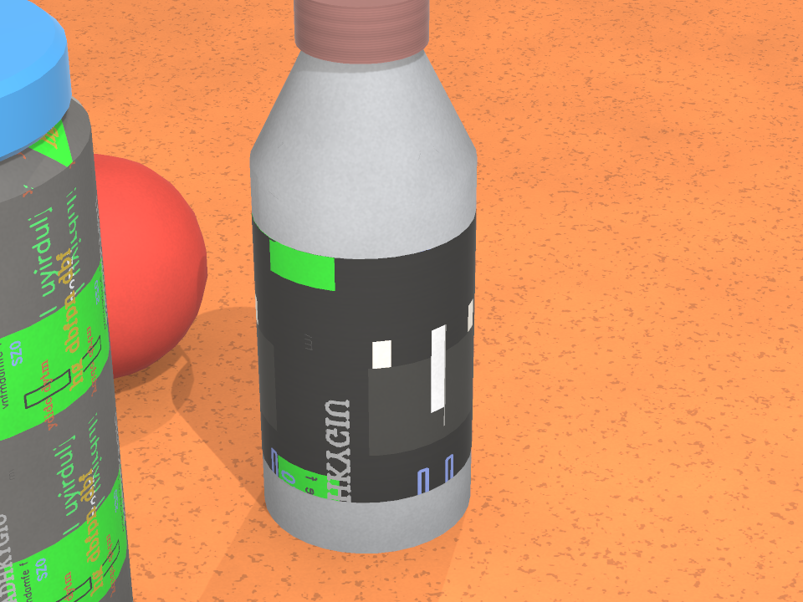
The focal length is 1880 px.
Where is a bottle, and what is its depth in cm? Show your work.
Pixel: (365, 284)
Edge pixels: (254, 276), (474, 276)
Span in pixels = 474 − 254 = 220 px
True span ≈ 5.1 cm
Depth = focal length × true span / span in pixels = 1880 × 5.1 / 220 = 43.6 cm
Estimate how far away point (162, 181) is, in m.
0.516
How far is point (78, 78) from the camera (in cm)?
72.1
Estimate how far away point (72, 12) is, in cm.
78.4
